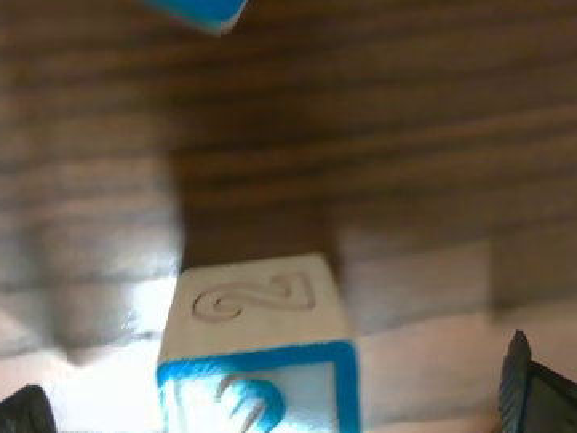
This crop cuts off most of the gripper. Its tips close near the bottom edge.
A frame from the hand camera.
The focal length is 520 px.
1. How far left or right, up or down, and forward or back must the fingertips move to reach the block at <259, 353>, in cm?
0.1 centimeters to the left, 2.4 centimeters up and 1.2 centimeters back
